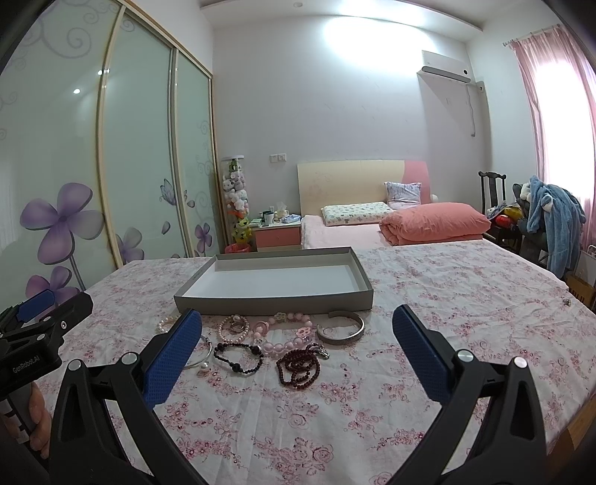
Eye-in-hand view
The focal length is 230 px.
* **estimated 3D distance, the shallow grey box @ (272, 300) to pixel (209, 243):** 78 inches
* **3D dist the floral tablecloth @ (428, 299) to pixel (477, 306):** 4 inches
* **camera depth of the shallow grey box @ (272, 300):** 13 inches
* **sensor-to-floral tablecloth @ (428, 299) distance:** 13 inches
